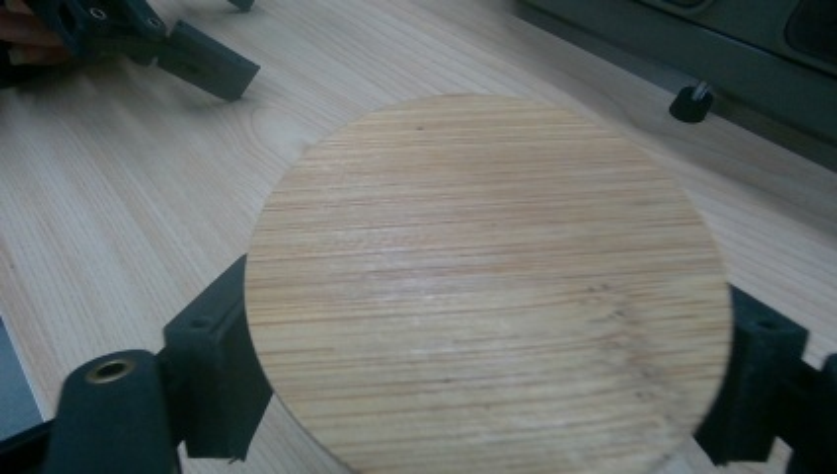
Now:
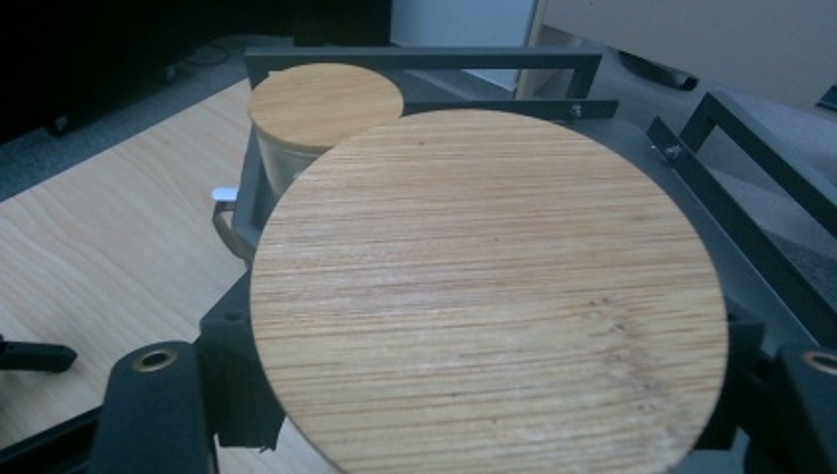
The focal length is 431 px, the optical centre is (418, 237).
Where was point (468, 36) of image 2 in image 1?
out of view
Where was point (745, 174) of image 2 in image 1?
out of view
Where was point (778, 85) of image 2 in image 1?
out of view
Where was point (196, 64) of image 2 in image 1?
out of view
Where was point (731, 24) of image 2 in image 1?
out of view
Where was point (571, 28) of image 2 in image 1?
out of view
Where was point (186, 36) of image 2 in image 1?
out of view
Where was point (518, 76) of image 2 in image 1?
out of view
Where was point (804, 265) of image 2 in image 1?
out of view
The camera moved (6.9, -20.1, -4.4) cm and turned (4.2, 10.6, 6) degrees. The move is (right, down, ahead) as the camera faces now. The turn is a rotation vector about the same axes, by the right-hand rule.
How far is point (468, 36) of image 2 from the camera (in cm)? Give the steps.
Same point in image 1: out of view, so can't triangulate
Depth by eye ≈ 149.0 cm
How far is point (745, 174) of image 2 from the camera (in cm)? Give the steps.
Same point in image 1: out of view, so can't triangulate
Depth by eye ≈ 147.0 cm
